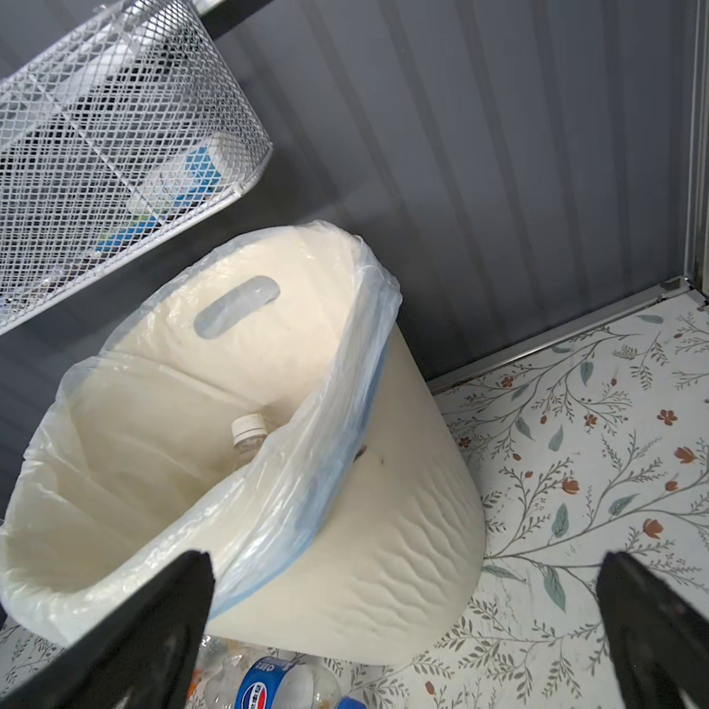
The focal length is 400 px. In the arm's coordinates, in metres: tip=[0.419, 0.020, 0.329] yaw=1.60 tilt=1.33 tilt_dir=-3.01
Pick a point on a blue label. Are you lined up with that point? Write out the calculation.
Blue label: pixel (267, 673)
Where the gripper would land if lowered straight down: below the picture
Gap right in the picture: about -0.252 m
Gap up in the picture: about 0.049 m
Picture right, in the arm's axes = (cos(yaw), sin(yaw)) = (cos(1.60), sin(1.60)) = (-0.029, 1.000)
Picture up, in the arm's axes = (-sin(yaw), cos(yaw)) = (-1.000, -0.029)
Move = gap right * picture right + gap up * picture up = -0.252 * (-0.029, 1.000) + 0.049 * (-1.000, -0.029) = (-0.042, -0.253) m
Goal = tip + move = (0.419, 0.020) + (-0.042, -0.253) = (0.377, -0.233) m
Length of the move = sqrt((-0.042)^2 + (-0.253)^2) = 0.256 m
Lined up (within 0.02 m)? 0.256 >= 0.02, so no
